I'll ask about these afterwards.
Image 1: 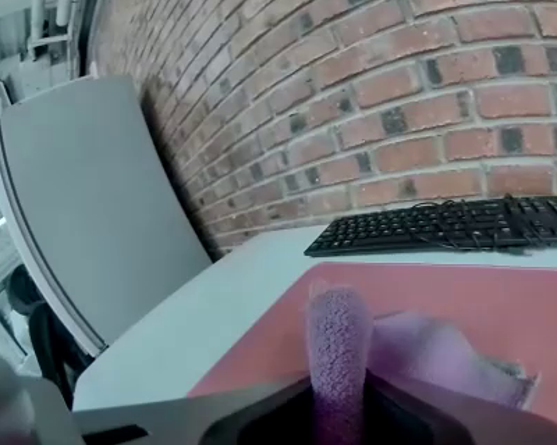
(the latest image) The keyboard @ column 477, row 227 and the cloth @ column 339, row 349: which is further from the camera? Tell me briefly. The keyboard, I'd say.
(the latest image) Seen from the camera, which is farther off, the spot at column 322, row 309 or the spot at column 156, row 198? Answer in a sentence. The spot at column 156, row 198 sits farther back.
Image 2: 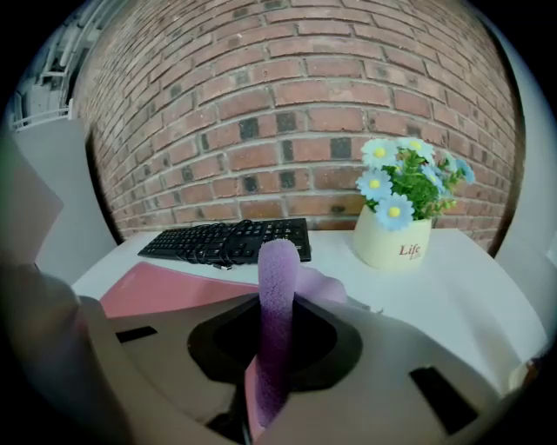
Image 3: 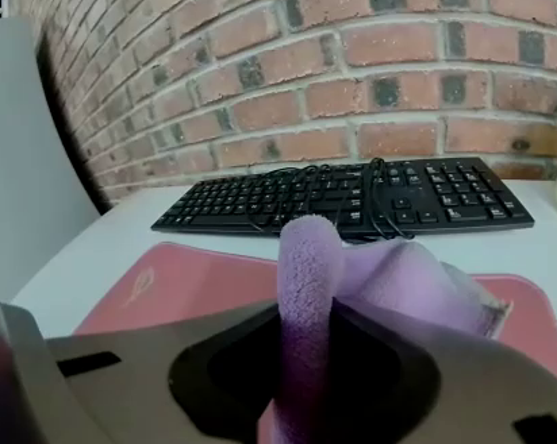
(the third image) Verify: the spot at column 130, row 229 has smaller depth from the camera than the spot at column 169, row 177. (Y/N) Y.
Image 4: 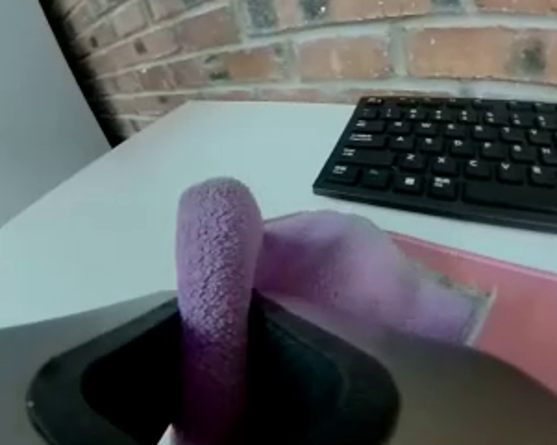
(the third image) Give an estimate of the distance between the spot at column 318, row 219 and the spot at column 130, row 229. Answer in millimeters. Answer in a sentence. I get 377 millimeters.
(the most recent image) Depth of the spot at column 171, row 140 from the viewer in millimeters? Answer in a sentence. It's 322 millimeters away.
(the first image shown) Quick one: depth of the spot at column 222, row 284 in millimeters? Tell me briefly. About 404 millimeters.
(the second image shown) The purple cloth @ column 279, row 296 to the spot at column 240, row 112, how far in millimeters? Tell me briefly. Just about 322 millimeters.
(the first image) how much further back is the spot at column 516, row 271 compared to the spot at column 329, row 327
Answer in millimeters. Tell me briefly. Just about 27 millimeters.
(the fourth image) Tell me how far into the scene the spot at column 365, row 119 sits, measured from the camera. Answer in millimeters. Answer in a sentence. It's about 218 millimeters away.
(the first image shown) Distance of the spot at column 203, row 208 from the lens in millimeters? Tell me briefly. Maybe 872 millimeters.
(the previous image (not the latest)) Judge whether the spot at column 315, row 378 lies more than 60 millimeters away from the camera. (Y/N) Y.
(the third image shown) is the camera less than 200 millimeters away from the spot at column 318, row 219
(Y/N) Y.
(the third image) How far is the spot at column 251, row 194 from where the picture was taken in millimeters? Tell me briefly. Around 261 millimeters.
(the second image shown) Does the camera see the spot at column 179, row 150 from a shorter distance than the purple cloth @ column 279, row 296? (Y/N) N.
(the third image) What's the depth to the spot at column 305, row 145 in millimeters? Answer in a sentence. It's 282 millimeters away.
